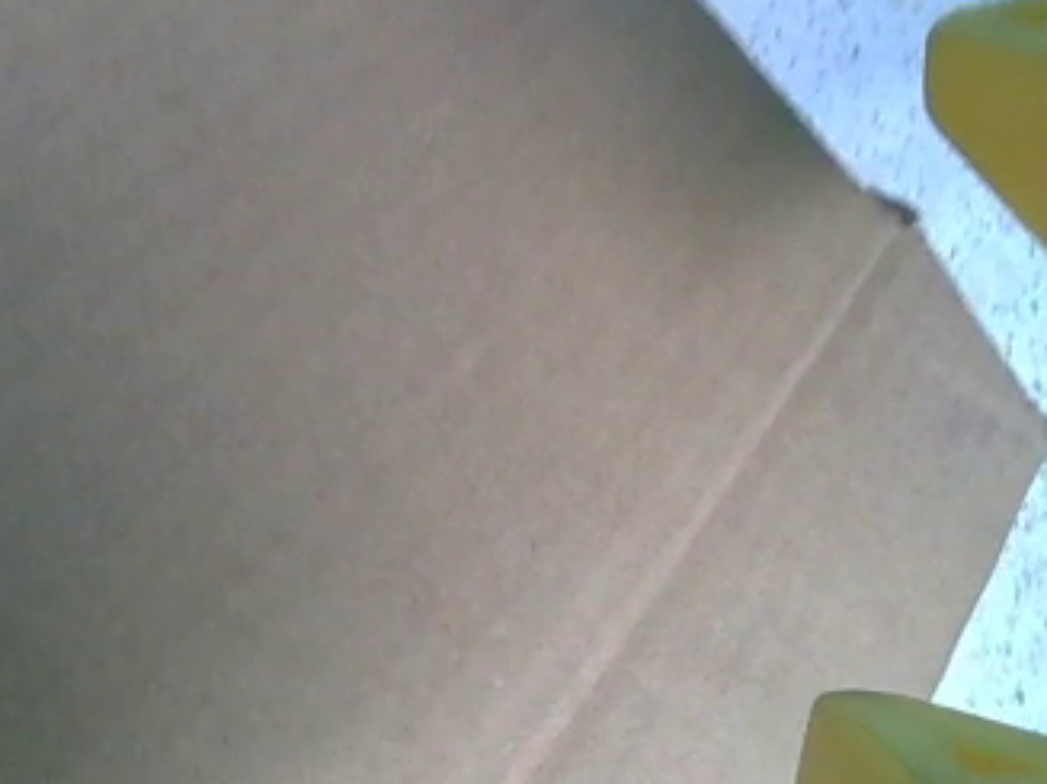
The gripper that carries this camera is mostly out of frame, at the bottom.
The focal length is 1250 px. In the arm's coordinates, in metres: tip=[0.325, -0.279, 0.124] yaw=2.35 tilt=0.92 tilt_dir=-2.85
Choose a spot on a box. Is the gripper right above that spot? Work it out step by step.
Box: pixel (52, 171)
Where the gripper would land: (153, 733)
Gap right in the picture ≈ -0.015 m
Gap up in the picture ≈ 0.061 m
Picture right, in the arm's axes = (cos(yaw), sin(yaw)) = (cos(2.35), sin(2.35)) = (-0.703, 0.711)
Picture up, in the arm's axes = (-sin(yaw), cos(yaw)) = (-0.711, -0.703)
Move = gap right · picture right + gap up · picture up = -0.015 · (-0.703, 0.711) + 0.061 · (-0.711, -0.703) = (-0.033, -0.054) m
New position = tip + move = (0.325, -0.279) + (-0.033, -0.054) = (0.292, -0.333) m
Length of the move = √((-0.033)² + (-0.054)²) = 0.063 m
Lined up (within 0.02 m)? 0.063 ≥ 0.02, so no
